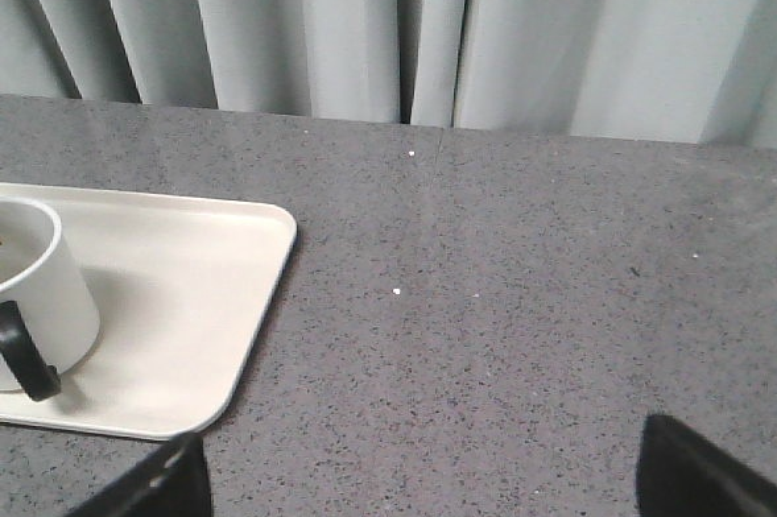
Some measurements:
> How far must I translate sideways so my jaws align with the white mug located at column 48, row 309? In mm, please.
223 millimetres left
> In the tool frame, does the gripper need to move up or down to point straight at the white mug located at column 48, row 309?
down
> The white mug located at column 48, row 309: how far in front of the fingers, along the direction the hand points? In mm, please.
259 millimetres
